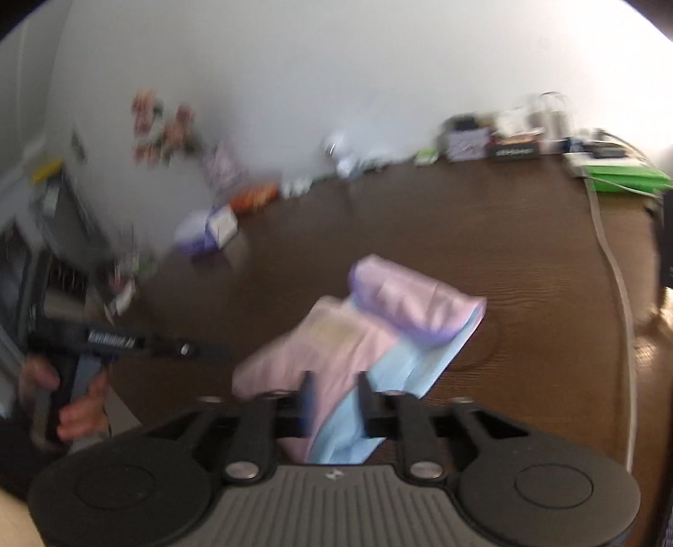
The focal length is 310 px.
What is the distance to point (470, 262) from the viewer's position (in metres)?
0.321

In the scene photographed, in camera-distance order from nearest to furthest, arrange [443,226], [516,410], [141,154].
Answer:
[516,410] → [443,226] → [141,154]

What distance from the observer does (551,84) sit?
0.416m

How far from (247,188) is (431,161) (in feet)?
2.049

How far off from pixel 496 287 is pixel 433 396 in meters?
0.134

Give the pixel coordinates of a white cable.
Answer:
[622,289]

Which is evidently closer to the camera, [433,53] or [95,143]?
[433,53]

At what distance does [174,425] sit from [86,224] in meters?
3.355

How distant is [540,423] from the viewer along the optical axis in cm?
16.5

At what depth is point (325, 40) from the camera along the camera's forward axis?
23.25 inches

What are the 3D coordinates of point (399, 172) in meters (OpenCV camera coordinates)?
(0.152, -0.307, 0.667)

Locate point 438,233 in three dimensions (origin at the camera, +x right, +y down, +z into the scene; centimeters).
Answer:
(13.9, -9.6, 39.5)

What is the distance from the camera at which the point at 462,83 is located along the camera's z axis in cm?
53.1

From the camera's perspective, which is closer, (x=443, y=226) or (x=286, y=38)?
(x=443, y=226)

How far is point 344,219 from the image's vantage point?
556 mm

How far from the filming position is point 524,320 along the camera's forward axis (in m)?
0.234

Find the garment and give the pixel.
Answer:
[378,319]

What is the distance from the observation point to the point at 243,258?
0.607 meters

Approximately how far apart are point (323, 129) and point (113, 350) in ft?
2.661
